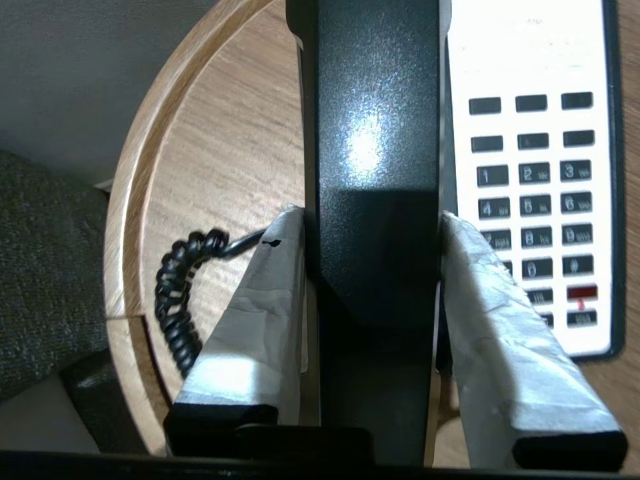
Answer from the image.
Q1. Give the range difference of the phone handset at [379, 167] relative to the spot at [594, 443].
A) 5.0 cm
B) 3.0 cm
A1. A) 5.0 cm

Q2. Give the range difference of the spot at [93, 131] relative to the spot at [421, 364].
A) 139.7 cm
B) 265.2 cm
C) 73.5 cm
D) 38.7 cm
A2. D) 38.7 cm

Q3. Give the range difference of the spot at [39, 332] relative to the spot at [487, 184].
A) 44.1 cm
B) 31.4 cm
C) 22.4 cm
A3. C) 22.4 cm

